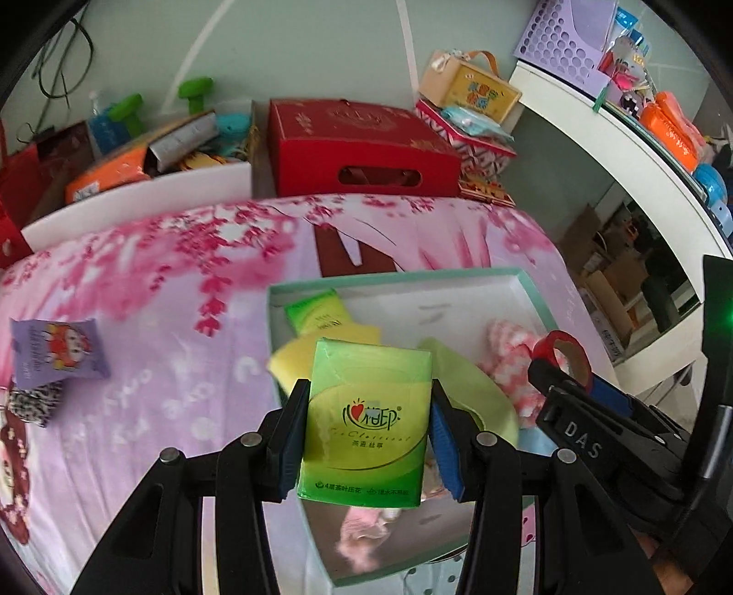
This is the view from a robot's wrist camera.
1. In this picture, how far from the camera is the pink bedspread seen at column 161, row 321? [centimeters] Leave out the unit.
20.6
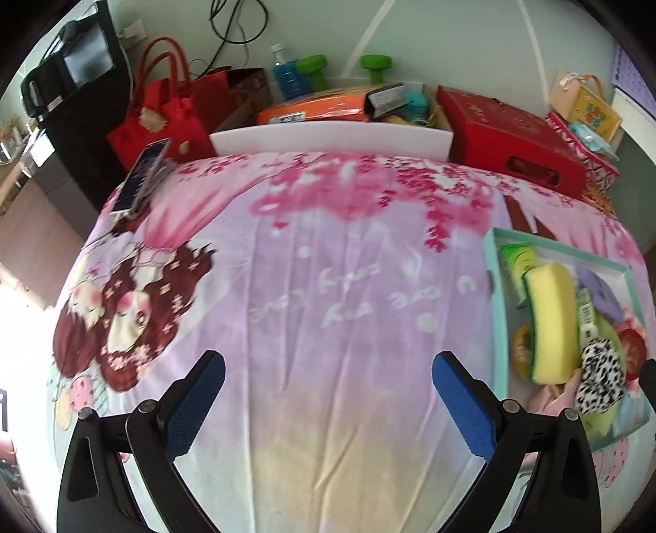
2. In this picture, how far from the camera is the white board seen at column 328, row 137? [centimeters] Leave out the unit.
34.9
